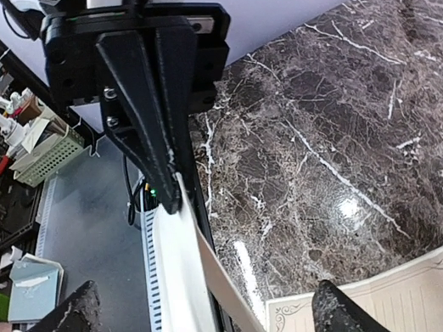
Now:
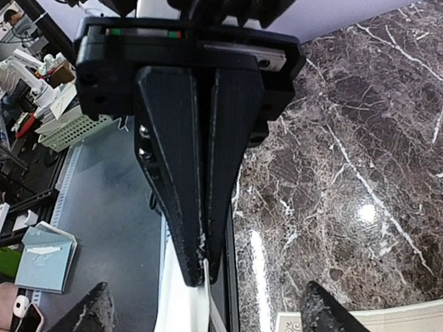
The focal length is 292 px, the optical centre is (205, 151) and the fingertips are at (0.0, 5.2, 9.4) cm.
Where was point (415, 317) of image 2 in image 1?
[399, 279]
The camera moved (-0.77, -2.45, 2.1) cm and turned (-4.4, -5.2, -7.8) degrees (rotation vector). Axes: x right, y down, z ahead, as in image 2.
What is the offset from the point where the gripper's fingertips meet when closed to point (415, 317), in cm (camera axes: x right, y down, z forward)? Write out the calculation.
Match in image 1: (399, 279)
Lens distortion: too large to triangulate
Estimated depth ~ 20.6 cm
Right of the camera ~ 21.0 cm
Down from the camera ~ 16.7 cm
From the fingertips = (right, down, depth) - fingertips = (21.0, 16.7, 20.6) - (0.0, 5.2, 9.4) = (21.0, 11.5, 11.2) cm
Between the fingers? no
